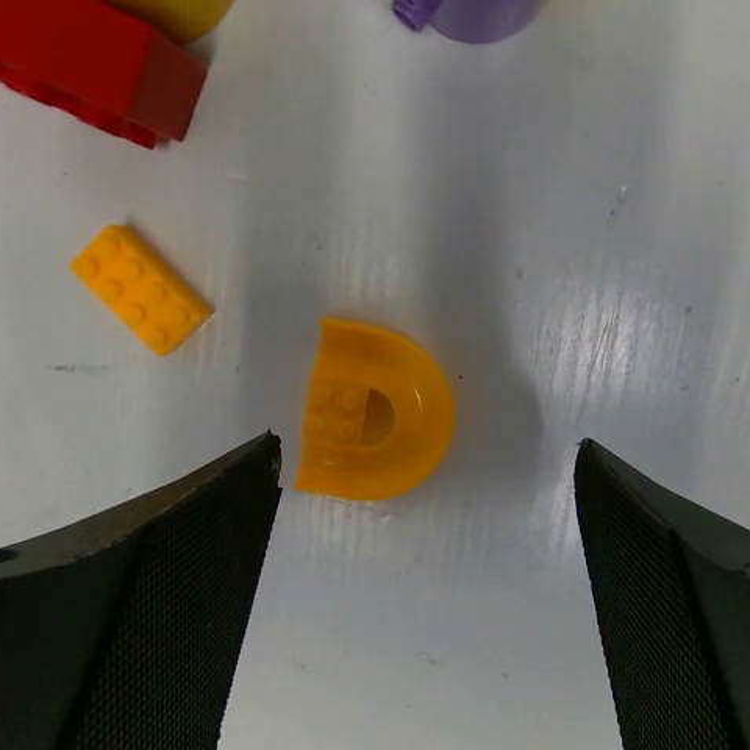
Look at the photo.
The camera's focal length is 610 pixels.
Roughly how far is the red brick @ (85, 63) from the small orange brick @ (141, 289) in the actual scene?
5.3 centimeters
How far away does the orange half-round lego sit from the point where this was shot?
16.9 centimeters
What's the actual width across the small orange brick @ (141, 289)?
1.9 centimeters
How long is the small orange brick @ (141, 289) in reality?
3.3 centimeters
